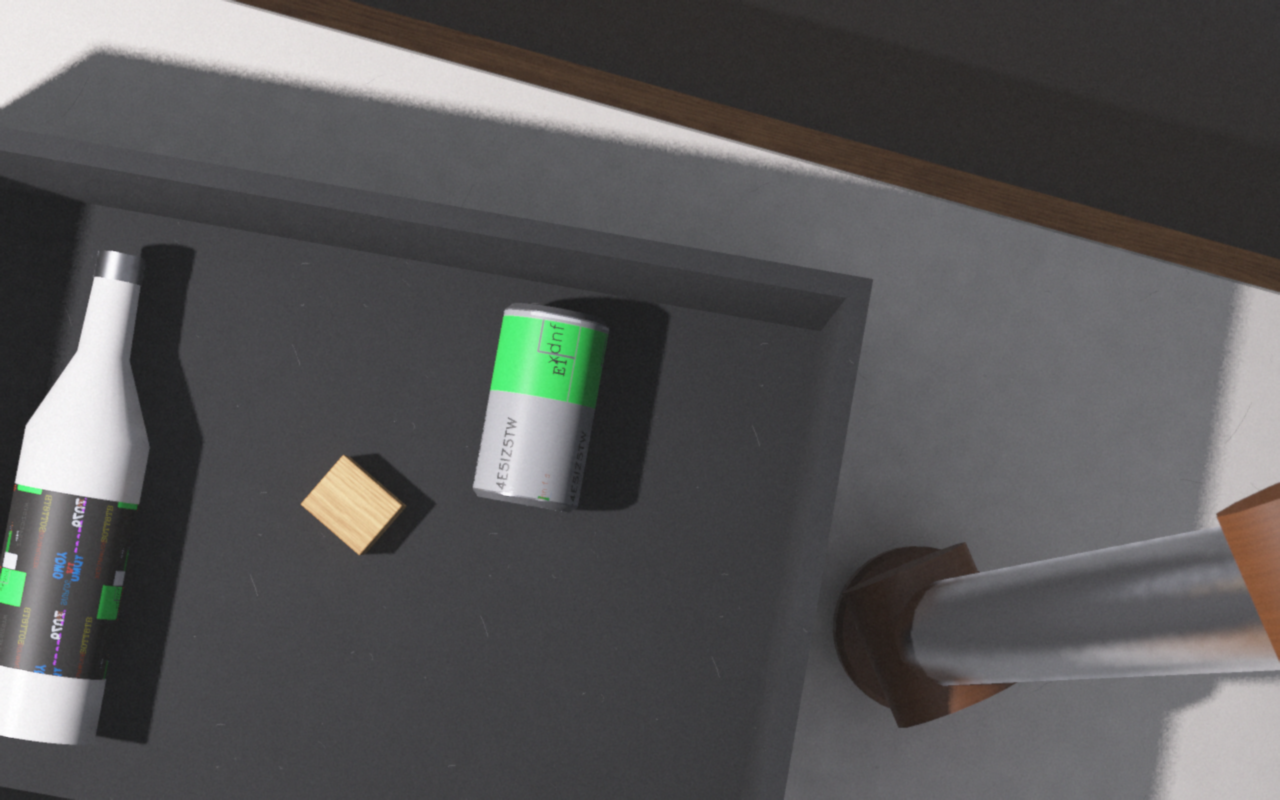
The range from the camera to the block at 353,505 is 5.0ft.
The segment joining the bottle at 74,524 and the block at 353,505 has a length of 0.6ft.
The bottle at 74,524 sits 4.8ft from the camera.
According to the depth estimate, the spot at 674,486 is 5.1ft from the camera.
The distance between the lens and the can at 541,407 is 4.9ft.
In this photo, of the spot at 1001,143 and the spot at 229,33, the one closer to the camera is the spot at 229,33.
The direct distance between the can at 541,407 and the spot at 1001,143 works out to 2.7ft.
